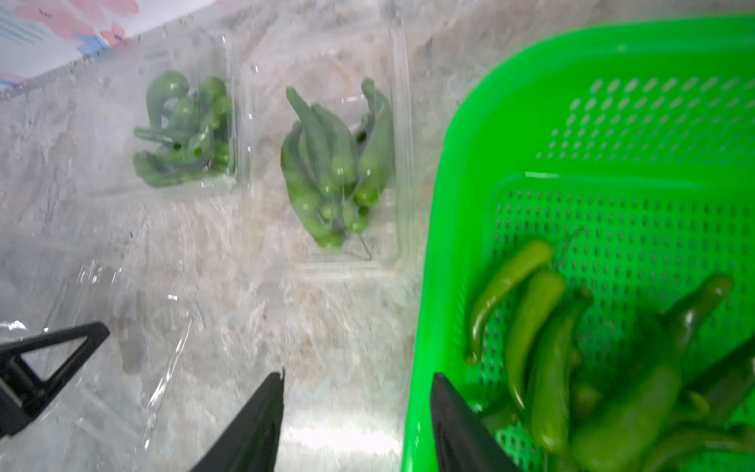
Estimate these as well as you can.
Which side of the image would the glossy slender green pepper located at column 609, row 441 move toward on its way to the container located at column 323, row 64, the left or the right?
Answer: left
Left or right: which way does the green basket located at column 601, row 136 travel to reach the container located at column 323, row 64 in this shot?
Answer: left
Seen from the camera, does the container located at column 323, row 64 have to move closer or farther to get over to the glossy slender green pepper?
Answer: closer
